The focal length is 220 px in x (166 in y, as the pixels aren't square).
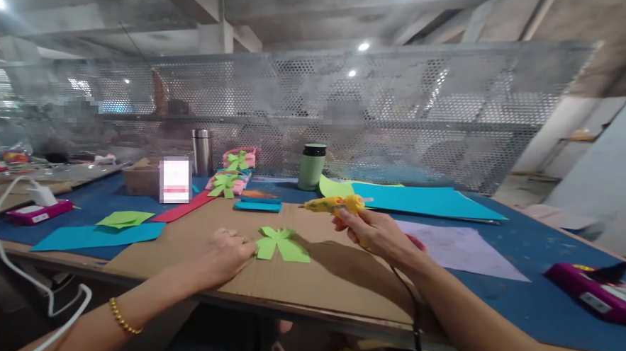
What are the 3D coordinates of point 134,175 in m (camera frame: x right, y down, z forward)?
(-0.471, -0.006, 0.494)

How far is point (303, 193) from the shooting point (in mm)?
689

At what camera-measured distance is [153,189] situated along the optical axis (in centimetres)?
53.5

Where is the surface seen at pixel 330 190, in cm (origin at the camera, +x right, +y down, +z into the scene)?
(4.7, 6.3, 69.9)

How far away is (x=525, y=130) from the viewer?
79.2 cm

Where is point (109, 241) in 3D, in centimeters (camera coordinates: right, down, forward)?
(-36.4, 15.7, 30.9)

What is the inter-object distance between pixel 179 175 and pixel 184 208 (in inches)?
4.69

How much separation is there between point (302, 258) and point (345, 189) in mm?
403

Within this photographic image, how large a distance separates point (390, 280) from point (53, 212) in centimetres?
68.4

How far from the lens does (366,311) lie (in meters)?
0.284

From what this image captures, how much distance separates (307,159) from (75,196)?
26.93 inches

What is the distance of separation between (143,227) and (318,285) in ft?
1.186

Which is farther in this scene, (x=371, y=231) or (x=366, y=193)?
(x=366, y=193)

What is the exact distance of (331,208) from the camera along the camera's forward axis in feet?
1.228

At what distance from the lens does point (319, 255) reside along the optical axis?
38.3cm

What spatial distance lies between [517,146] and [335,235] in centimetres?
67.8

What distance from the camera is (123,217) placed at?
0.394 meters

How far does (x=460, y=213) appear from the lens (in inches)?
24.84

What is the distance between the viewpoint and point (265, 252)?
1.182 feet
